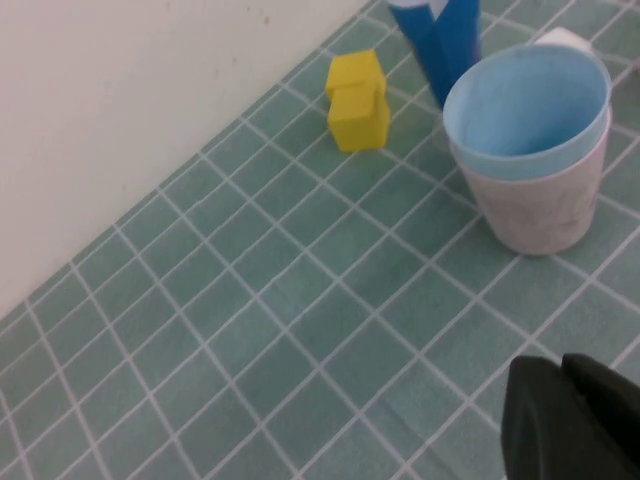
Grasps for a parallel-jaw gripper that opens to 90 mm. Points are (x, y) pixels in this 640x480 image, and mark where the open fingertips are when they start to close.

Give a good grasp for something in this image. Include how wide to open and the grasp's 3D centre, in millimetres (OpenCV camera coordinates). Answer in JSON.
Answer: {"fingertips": [[312, 119], [415, 101]], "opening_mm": 89, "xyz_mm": [32, -110, 495]}

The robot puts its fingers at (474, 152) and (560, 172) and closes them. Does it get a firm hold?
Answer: No

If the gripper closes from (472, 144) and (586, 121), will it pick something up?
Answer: No

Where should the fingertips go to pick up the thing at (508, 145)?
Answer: [[443, 154], [622, 115]]

